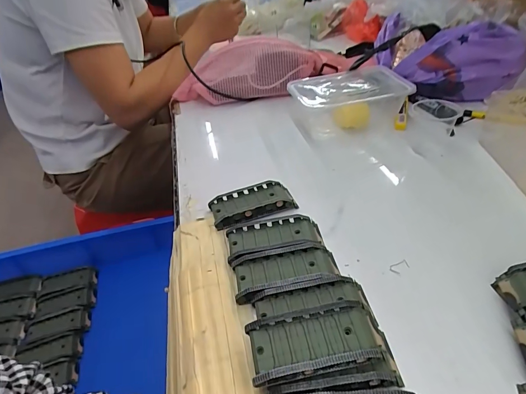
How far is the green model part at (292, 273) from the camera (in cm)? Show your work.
Edge pixels: (237, 286), (332, 255)
True size ≈ 9.4 cm
Size in the image = √((332 − 237)² + (286 − 255)²) = 100 px
Focal length ≈ 350 px
Distance from the camera = focal length × true size / size in the image = 350 × 9.4 / 100 = 32.9 cm
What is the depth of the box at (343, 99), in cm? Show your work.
Edge pixels: (291, 113), (415, 91)
True size ≈ 19.8 cm
Size in the image = √((415 − 291)² + (113 − 91)²) = 126 px
Distance from the camera = focal length × true size / size in the image = 350 × 19.8 / 126 = 55.0 cm
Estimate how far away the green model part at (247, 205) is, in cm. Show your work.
Edge pixels: (212, 214), (290, 192)
True size ≈ 9.4 cm
Size in the image = √((290 − 212)² + (214 − 192)²) = 81 px
Distance from the camera = focal length × true size / size in the image = 350 × 9.4 / 81 = 40.6 cm
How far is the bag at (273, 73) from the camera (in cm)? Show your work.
Edge pixels: (182, 82), (356, 59)
True size ≈ 32.9 cm
Size in the image = √((356 − 182)² + (82 − 59)²) = 176 px
Distance from the camera = focal length × true size / size in the image = 350 × 32.9 / 176 = 65.4 cm
